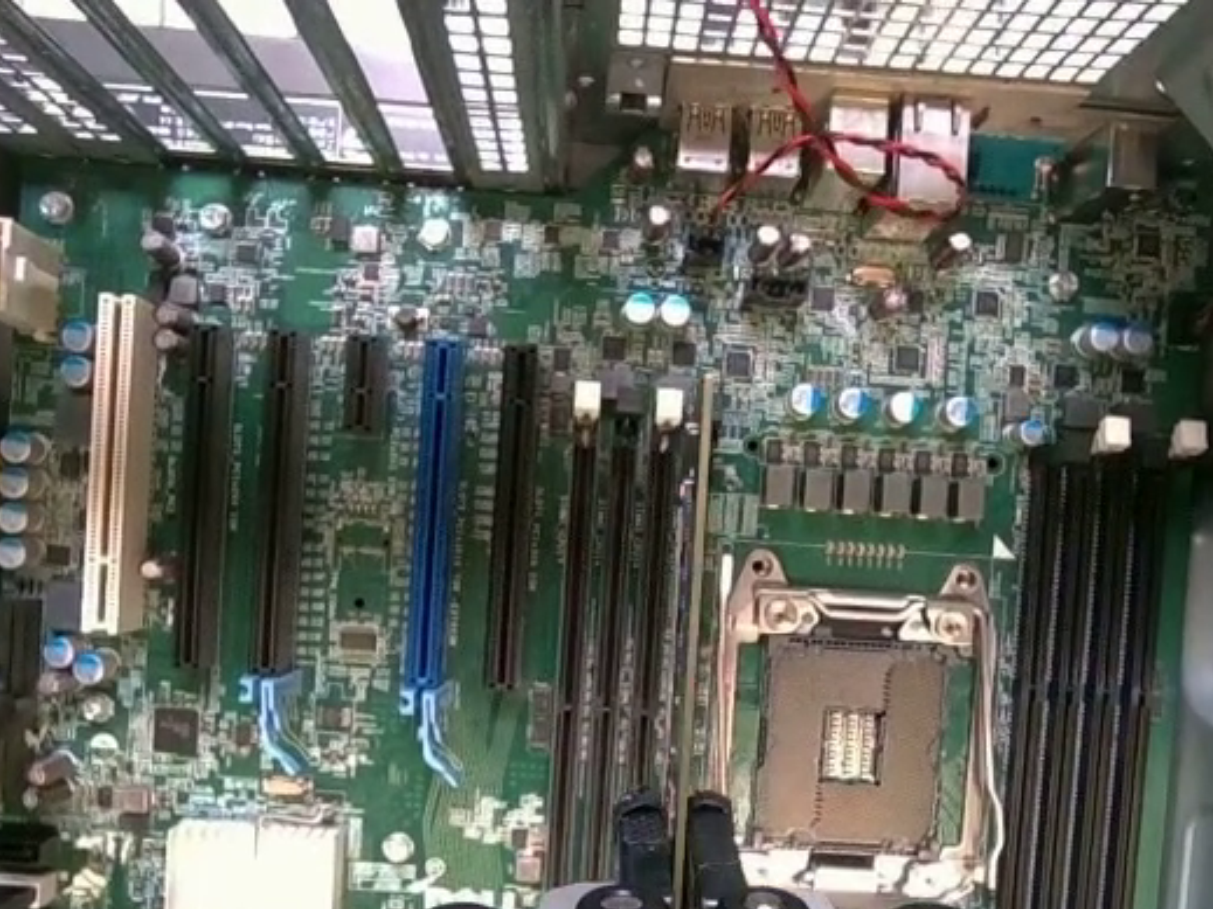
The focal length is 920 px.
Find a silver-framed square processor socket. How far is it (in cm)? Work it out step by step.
Pixel: (865, 737)
Edges: (720, 719), (995, 741)
Size in pixels = √((995 - 720)² + (741 - 719)²) = 276 px
True size ≈ 7.5 cm
Distance from the camera = focal length × true size / size in pixels = 920 × 7.5 / 276 = 25.0 cm
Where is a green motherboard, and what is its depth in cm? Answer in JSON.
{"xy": [354, 503], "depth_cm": 24.7}
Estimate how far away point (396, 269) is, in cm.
24.5
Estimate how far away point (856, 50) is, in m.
0.203
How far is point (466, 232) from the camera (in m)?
0.245
